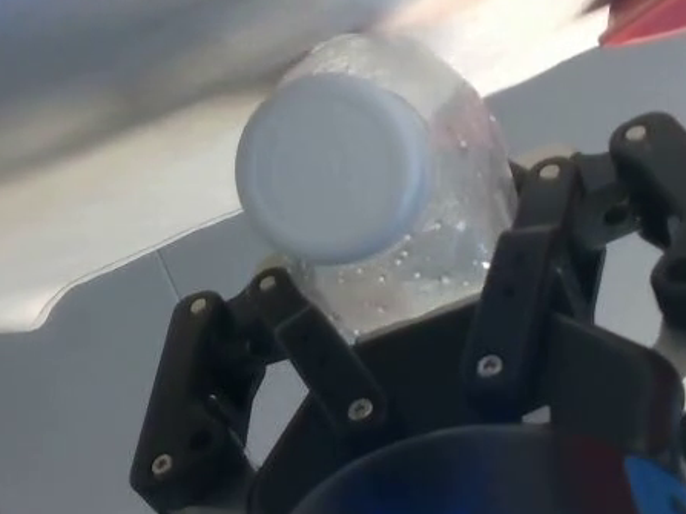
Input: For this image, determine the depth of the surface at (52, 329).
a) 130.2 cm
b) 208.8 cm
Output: a
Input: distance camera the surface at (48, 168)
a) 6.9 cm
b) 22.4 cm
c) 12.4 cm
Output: b
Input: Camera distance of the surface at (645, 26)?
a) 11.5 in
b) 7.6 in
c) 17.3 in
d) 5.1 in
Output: c
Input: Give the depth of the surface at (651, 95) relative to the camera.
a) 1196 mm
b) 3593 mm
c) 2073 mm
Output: a
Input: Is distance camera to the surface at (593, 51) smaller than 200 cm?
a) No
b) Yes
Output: b
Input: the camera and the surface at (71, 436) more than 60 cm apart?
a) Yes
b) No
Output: a
